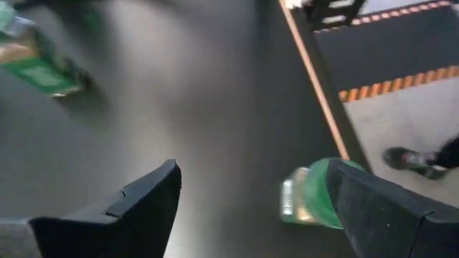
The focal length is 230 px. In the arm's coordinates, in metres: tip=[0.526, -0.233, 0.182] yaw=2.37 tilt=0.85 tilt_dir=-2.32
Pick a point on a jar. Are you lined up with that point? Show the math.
Jar: at (308, 197)
Where the gripper would land if lowered vertically: (246, 217)
Offset right in the image ~ 0.033 m
Offset up in the image ~ -0.004 m
Image right, in the arm's axes = (cos(yaw), sin(yaw)) = (cos(2.37), sin(2.37)) = (-0.717, 0.697)
Image up, in the arm's axes = (-sin(yaw), cos(yaw)) = (-0.697, -0.717)
Move = offset right * image right + offset up * image up = 0.033 * (-0.717, 0.697) + (-0.004) * (-0.697, -0.717) = (-0.021, 0.026) m
Goal = tip + move = (0.526, -0.233) + (-0.021, 0.026) = (0.505, -0.207) m
Length of the move = sqrt((-0.021)**2 + 0.026**2) = 0.033 m
Lined up (within 0.02 m)? 0.033 >= 0.02, so no
